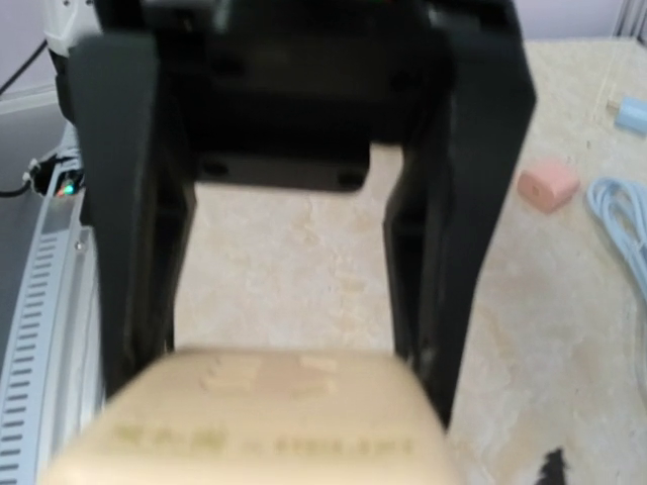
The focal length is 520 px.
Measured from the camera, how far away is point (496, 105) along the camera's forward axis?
99 mm

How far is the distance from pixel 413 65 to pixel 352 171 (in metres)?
0.046

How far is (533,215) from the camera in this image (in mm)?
452

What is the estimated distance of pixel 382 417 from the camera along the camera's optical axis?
0.226 feet

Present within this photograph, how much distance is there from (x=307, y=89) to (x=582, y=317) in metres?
0.346

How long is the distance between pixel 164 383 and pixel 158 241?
55 mm

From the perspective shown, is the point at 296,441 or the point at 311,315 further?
the point at 311,315

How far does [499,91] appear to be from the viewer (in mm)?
99

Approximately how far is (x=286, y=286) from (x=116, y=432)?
1.134ft

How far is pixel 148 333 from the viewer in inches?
3.85

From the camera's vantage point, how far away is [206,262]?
1.402 feet

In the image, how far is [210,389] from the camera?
0.077 m

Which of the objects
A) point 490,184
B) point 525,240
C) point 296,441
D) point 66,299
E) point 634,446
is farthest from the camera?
point 525,240

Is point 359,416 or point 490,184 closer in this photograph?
point 359,416

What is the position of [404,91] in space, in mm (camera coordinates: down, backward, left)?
(-34, -113, -19)

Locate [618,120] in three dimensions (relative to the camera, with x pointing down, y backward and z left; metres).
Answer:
(-0.143, -0.544, -0.351)

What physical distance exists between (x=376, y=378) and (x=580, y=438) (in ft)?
0.974

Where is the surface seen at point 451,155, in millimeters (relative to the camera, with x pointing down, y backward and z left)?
(-17, -98, -26)

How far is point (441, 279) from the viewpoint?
97 millimetres

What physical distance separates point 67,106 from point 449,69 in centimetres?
41.8

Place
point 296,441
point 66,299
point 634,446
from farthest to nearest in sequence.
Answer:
point 66,299
point 634,446
point 296,441

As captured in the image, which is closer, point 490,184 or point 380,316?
point 490,184

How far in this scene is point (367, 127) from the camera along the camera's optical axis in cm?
13.7
